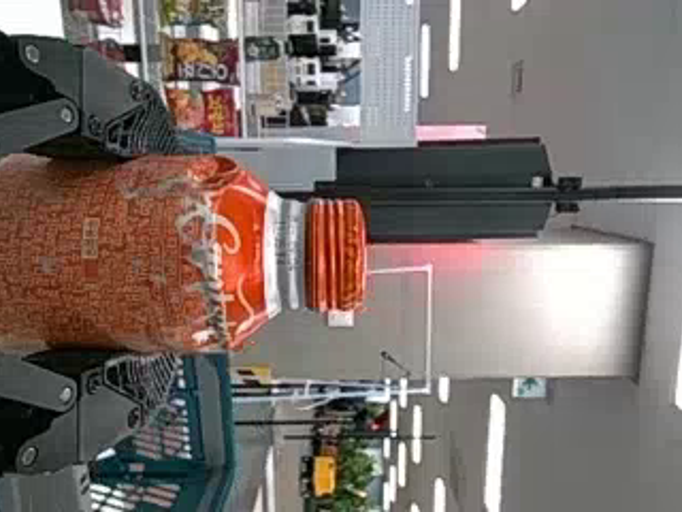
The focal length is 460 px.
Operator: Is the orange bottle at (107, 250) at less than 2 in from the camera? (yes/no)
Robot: no
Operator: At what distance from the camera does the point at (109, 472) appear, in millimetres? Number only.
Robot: 610
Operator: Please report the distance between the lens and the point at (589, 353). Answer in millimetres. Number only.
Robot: 2305
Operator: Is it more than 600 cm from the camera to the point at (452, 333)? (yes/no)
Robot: no
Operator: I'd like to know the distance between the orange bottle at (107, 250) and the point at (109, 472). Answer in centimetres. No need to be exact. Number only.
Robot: 61
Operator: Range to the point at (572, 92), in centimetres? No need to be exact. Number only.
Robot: 302
